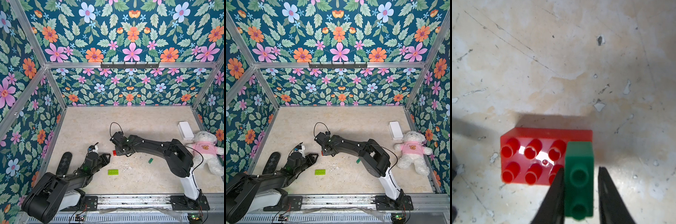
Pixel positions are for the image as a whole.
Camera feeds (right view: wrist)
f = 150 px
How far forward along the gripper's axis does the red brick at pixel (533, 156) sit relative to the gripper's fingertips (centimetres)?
0.7 centimetres.

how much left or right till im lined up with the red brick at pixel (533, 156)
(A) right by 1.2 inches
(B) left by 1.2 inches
(B) left by 1.2 inches

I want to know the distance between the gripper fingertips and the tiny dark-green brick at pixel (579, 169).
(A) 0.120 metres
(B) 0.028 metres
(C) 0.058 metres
(B) 0.028 metres

